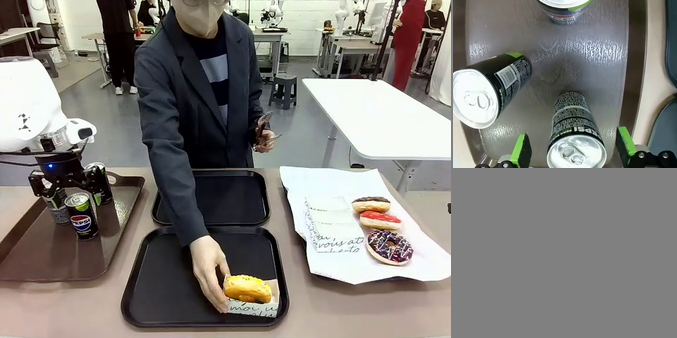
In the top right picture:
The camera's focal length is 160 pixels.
the depth at the brown tray at [555, 62] in cm? Return JSON. Answer: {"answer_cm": 22.2}
the depth at pixel [630, 47] in cm? Return JSON. Answer: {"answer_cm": 21.4}
The brown tray at [555, 62] to pixel [528, 78], how far in cm? Return JSON. Answer: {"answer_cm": 4.4}
What's the z-distance of pixel [528, 78] from the camera in cm? Return JSON. Answer: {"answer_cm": 21.8}
